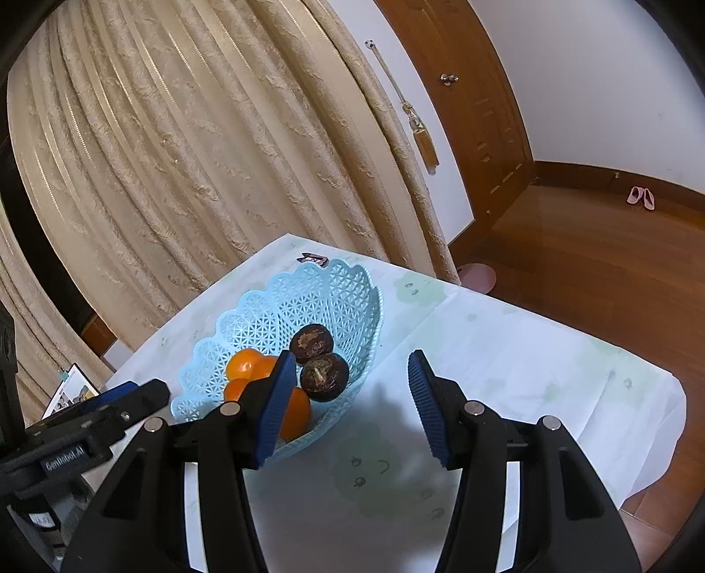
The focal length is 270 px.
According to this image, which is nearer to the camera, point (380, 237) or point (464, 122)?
point (380, 237)

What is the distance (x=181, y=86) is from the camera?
548 mm

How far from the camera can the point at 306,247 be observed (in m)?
0.50

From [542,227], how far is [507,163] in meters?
0.53

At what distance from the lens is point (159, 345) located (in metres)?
0.50

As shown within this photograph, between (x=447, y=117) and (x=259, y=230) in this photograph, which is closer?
(x=259, y=230)

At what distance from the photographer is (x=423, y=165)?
1139 millimetres

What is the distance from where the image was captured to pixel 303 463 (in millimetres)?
163

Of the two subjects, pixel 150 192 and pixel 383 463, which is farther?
pixel 150 192

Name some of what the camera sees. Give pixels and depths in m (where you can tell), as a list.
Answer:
- oranges (245, 364): 0.236 m
- basket (309, 304): 0.286 m
- dark fruits (325, 377): 0.190 m
- wooden floor (595, 265)

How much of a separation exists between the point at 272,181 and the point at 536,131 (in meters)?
2.07

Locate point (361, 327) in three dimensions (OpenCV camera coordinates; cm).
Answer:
(1.1, 3.2, 22.5)

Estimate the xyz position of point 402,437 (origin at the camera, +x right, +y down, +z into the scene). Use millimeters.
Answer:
(33, 94, 150)

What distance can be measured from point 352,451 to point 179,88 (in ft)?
3.26

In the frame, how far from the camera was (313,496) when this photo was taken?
0.14 meters

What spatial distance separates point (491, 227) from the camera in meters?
1.56

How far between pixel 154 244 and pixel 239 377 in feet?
2.34

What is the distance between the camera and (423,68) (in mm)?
995
